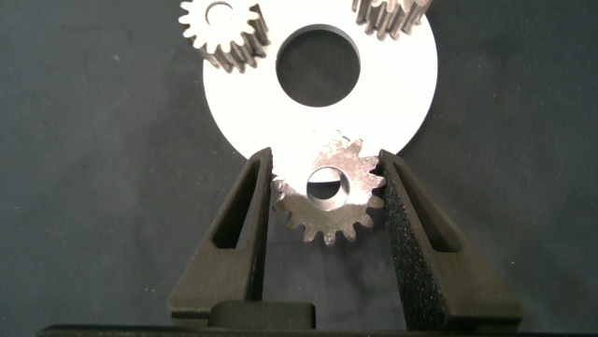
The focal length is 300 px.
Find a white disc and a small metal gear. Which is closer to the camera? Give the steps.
White disc: at (378, 115), depth ≈ 18.0 cm
Small metal gear: at (329, 215), depth ≈ 10.9 cm
Comparison: 10.9 < 18.0
Closer: small metal gear
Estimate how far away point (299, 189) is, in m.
0.109
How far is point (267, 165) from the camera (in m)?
0.103
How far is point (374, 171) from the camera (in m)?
0.116
